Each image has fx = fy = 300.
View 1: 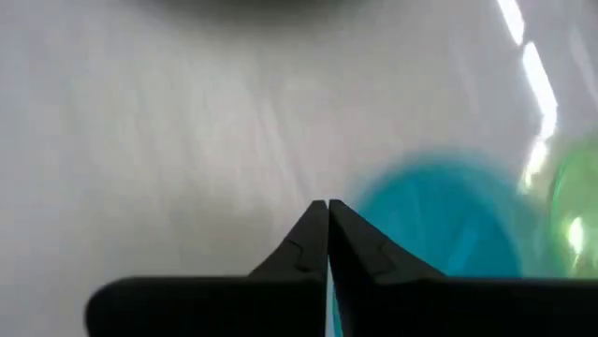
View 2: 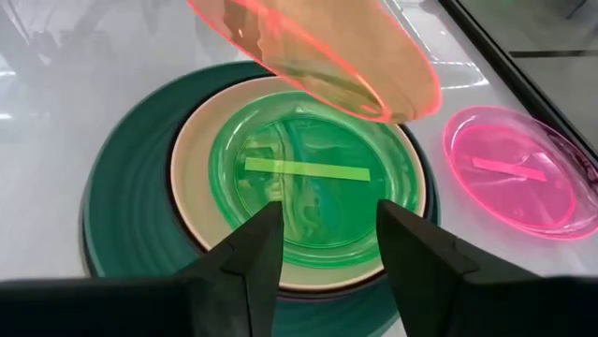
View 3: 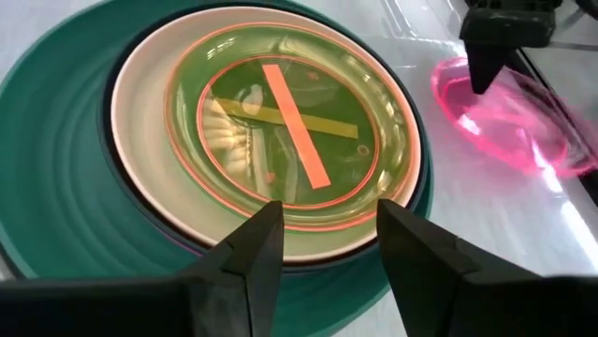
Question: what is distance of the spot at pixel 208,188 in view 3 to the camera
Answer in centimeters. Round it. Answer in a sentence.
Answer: Seen from the camera, the spot at pixel 208,188 in view 3 lies at a depth of 16 cm.

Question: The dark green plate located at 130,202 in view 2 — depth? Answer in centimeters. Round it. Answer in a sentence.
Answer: The distance from the camera to the dark green plate located at 130,202 in view 2 is 21 cm.

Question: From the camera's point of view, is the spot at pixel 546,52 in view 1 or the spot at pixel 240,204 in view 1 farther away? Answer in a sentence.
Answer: Of the spot at pixel 240,204 in view 1 and the spot at pixel 546,52 in view 1, the more remote from the camera is the spot at pixel 546,52 in view 1.

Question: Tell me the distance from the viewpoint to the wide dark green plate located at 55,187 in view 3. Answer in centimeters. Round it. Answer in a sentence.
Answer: The range from the camera to the wide dark green plate located at 55,187 in view 3 is 16 cm.

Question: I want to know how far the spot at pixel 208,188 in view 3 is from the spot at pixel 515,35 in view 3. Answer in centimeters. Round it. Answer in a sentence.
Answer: The spot at pixel 515,35 in view 3 lies at a distance from the spot at pixel 208,188 in view 3 of about 24 cm.

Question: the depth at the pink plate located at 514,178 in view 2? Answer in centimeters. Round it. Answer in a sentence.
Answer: The pink plate located at 514,178 in view 2 has a depth from the camera of 30 cm.

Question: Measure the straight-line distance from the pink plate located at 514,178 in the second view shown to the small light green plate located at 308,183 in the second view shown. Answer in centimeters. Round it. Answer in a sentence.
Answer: Between the pink plate located at 514,178 in the second view shown and the small light green plate located at 308,183 in the second view shown, the distance is 22 cm.

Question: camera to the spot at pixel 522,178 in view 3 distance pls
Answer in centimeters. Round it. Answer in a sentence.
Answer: Seen from the camera, the spot at pixel 522,178 in view 3 lies at a depth of 28 cm.

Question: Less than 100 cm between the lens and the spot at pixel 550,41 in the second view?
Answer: no

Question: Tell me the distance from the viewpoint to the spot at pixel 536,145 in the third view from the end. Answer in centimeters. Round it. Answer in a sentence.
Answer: The range from the camera to the spot at pixel 536,145 in the third view from the end is 22 cm.

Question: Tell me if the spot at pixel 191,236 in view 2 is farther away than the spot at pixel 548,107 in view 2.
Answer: no

